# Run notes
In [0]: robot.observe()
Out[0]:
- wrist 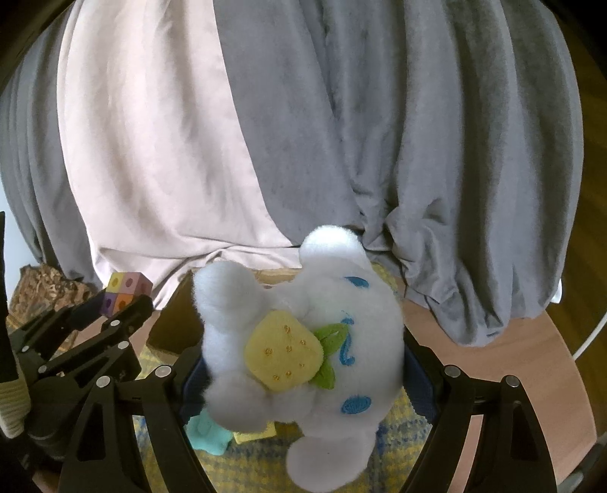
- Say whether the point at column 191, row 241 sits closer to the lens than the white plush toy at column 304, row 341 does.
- No
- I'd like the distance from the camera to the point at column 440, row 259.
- 404mm
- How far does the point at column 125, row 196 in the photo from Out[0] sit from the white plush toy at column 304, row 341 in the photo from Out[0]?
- 437mm
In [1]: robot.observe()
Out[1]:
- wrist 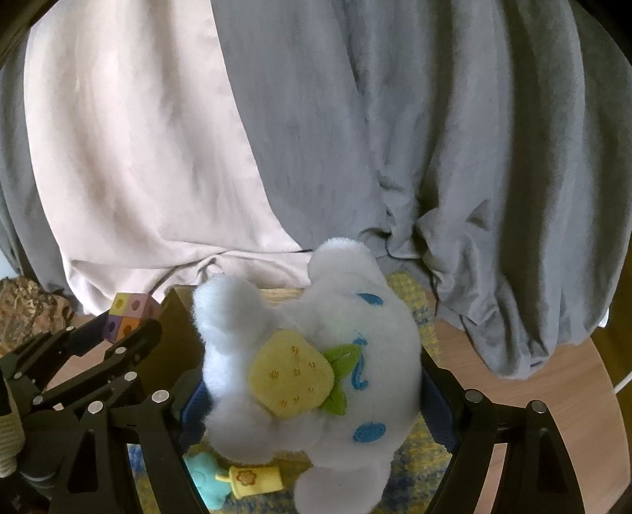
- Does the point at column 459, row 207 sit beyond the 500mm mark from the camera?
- No
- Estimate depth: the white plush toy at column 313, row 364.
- 72mm
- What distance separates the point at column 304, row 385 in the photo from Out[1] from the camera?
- 69mm
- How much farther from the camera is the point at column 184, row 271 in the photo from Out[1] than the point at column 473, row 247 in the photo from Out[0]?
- 68mm
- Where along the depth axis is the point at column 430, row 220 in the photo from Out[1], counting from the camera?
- 301mm
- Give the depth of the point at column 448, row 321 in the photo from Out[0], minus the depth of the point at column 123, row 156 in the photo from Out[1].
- 93mm
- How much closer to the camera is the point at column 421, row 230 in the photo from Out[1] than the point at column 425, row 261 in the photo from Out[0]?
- 102mm
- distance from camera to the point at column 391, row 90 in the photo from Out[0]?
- 318mm
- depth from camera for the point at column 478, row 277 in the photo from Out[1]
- 346mm
